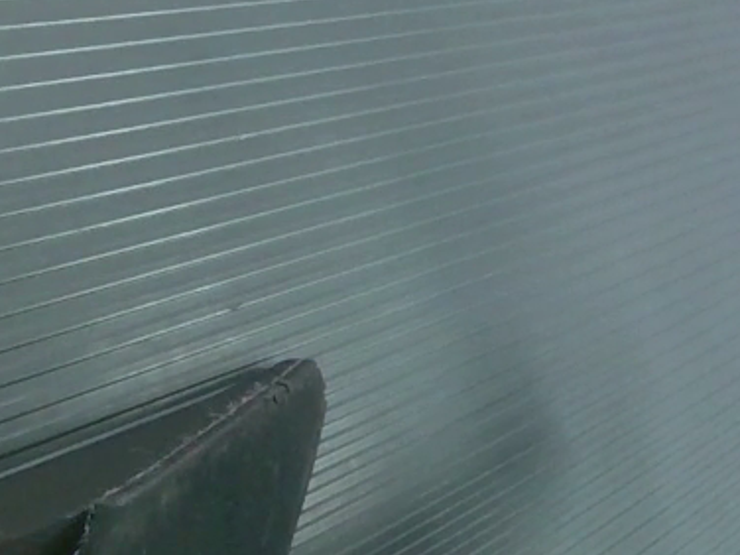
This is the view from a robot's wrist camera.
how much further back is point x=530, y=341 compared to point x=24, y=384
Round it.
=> 4 cm
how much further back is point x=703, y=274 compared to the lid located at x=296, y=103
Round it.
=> 4 cm
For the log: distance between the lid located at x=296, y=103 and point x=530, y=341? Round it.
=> 7 cm
